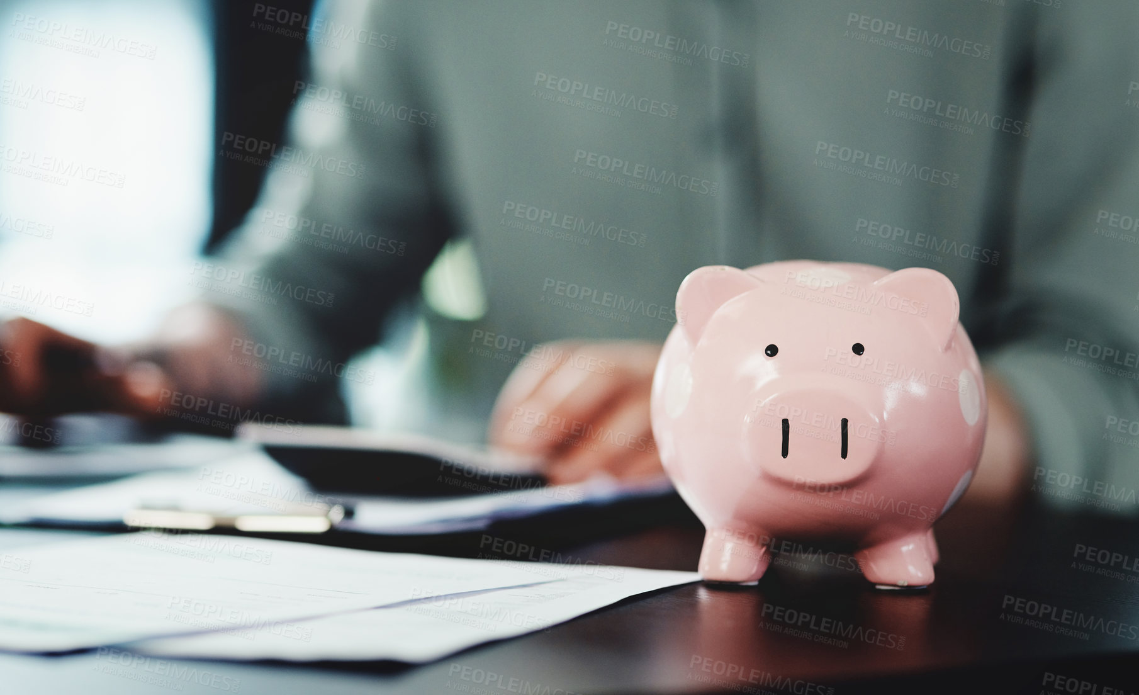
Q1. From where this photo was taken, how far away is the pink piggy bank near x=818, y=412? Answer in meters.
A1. 0.308

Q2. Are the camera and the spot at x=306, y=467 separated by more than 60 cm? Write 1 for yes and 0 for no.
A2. 0

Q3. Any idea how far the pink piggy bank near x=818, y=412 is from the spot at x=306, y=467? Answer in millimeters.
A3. 247

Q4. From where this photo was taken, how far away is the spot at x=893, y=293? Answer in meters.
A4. 0.330

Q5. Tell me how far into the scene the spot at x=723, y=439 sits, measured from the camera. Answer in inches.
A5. 12.8

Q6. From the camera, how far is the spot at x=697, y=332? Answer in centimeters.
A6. 34.0

